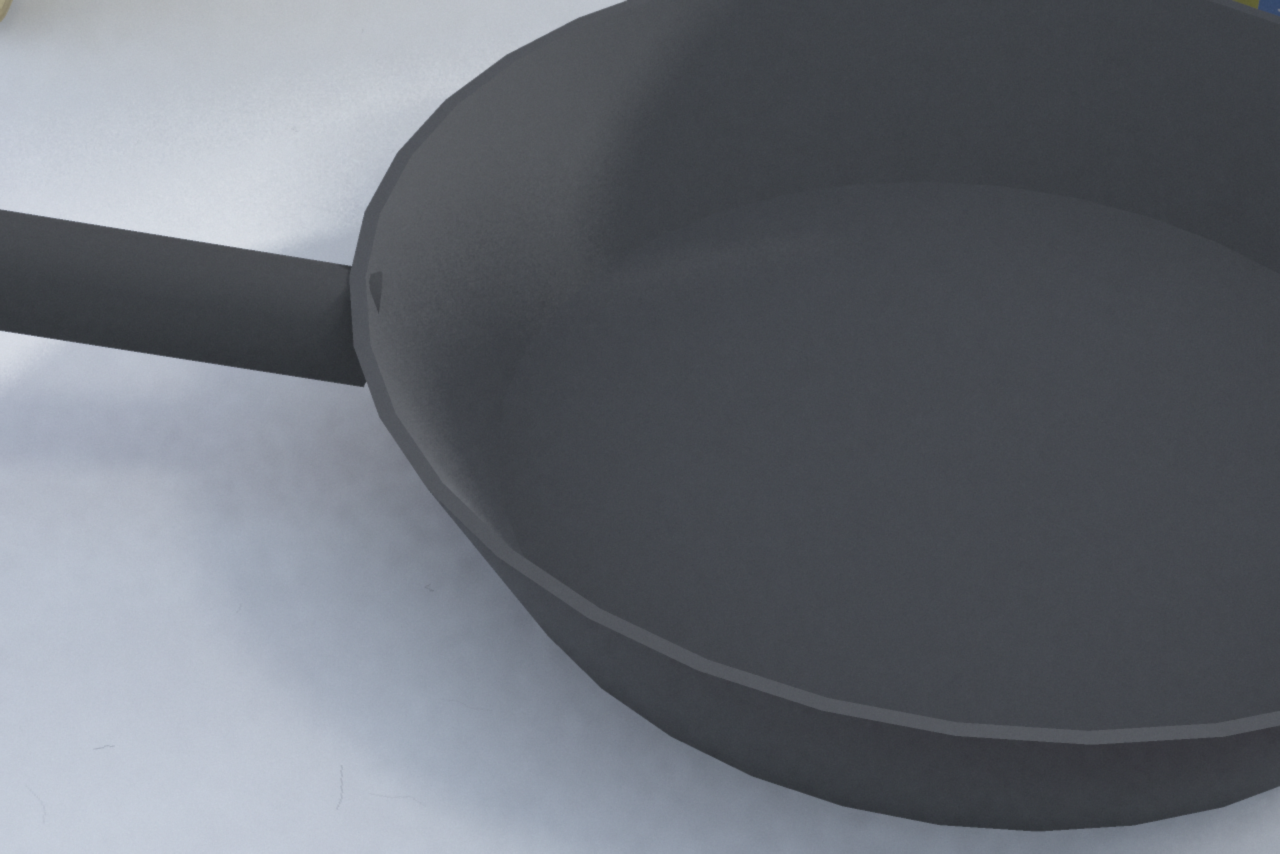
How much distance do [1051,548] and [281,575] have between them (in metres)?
0.14

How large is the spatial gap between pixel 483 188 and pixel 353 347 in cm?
6.5

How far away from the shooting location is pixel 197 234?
63.3 centimetres

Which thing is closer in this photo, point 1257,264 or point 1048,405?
point 1048,405

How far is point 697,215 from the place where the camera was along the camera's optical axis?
63.5 centimetres

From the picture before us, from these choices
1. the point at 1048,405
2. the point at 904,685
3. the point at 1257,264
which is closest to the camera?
the point at 904,685

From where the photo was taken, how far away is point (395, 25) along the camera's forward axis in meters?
0.70

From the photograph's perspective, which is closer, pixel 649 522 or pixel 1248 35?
pixel 649 522

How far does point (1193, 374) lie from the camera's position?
599 millimetres

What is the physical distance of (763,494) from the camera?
1.856 feet

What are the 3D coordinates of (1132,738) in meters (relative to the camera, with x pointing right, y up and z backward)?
(0.076, -0.048, -0.460)

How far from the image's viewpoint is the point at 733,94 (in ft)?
2.09

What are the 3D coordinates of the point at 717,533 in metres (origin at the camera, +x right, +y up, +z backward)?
(0.014, -0.020, -0.557)

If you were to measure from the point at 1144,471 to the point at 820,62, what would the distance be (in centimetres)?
12.5

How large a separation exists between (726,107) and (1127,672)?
0.17 metres

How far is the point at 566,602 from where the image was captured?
480mm

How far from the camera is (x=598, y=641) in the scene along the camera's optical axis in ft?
1.60

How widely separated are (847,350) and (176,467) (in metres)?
0.14

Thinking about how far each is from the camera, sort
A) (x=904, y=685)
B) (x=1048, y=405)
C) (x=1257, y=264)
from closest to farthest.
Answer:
(x=904, y=685) → (x=1048, y=405) → (x=1257, y=264)

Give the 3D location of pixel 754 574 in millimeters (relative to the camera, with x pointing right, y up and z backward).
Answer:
(21, -27, -548)

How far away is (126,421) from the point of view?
0.58 m

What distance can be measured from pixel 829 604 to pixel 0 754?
15.0 centimetres

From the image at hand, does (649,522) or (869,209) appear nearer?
(649,522)
